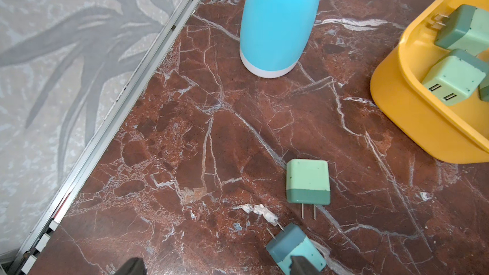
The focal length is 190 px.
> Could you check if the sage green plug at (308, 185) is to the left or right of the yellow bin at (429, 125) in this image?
left
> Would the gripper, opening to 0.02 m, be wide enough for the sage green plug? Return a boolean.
false
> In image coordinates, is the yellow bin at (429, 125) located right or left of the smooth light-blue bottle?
right
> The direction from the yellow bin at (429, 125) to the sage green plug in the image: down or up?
down
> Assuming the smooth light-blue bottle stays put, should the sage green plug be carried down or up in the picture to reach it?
up
